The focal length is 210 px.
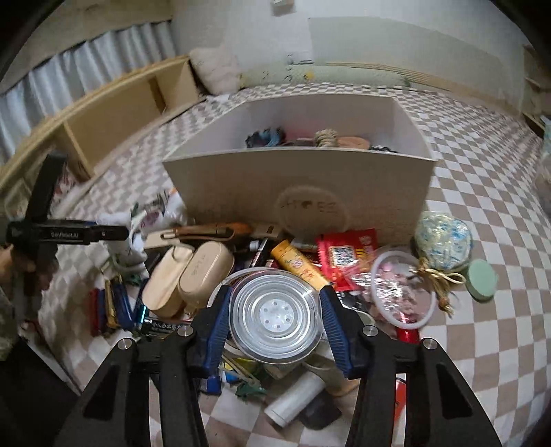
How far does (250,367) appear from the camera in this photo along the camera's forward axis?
0.476 feet

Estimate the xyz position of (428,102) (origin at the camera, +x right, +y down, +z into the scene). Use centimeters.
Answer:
(61.8, -55.2, 57.4)

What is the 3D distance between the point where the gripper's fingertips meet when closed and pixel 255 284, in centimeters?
1.7

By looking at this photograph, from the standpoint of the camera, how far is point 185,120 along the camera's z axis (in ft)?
2.411

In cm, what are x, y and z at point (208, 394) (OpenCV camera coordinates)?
(-6.3, 14.3, 14.5)

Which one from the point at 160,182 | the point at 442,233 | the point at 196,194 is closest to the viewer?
the point at 442,233

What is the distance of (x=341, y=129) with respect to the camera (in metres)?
0.373

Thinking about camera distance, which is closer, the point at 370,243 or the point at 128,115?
the point at 370,243

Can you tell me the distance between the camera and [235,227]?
8.78 inches

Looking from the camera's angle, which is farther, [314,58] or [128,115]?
[314,58]

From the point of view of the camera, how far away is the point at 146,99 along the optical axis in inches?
32.39

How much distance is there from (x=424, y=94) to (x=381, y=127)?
0.713m

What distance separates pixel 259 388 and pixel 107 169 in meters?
0.813

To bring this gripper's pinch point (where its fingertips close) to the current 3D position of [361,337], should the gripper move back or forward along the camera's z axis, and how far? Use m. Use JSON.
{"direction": "back", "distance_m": 0.058}

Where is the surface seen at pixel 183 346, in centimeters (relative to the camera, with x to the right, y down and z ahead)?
(-3.5, 4.1, 6.5)

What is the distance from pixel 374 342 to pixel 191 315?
18.6cm

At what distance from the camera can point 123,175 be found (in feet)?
1.611

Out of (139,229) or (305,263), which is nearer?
(305,263)

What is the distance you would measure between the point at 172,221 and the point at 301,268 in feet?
0.634

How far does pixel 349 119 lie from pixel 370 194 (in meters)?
0.260

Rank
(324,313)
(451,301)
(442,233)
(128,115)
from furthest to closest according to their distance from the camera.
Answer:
(128,115) → (442,233) → (451,301) → (324,313)

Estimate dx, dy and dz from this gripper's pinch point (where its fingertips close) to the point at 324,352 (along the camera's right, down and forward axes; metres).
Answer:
(0.033, 0.047, 0.005)

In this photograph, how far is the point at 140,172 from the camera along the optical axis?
484mm

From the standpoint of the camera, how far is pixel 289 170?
190 millimetres

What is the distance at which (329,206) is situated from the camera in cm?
20.1

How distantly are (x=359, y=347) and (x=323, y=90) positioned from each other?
3.226 feet

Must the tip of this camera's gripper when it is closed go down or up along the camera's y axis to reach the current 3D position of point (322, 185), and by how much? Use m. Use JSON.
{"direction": "up", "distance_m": 0.084}
